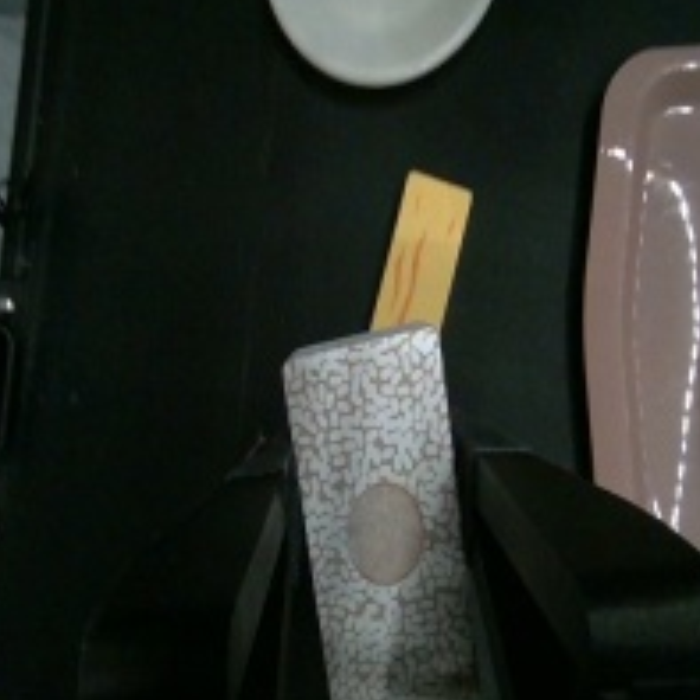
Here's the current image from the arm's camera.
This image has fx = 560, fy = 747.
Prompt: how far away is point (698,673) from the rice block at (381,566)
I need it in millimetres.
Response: 62

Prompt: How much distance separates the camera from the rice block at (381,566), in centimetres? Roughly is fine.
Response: 12

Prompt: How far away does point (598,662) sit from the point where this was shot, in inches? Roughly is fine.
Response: 3

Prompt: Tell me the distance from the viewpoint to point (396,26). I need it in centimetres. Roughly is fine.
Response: 26

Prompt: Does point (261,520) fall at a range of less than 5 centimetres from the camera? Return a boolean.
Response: false

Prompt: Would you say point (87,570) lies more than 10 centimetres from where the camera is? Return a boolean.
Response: true

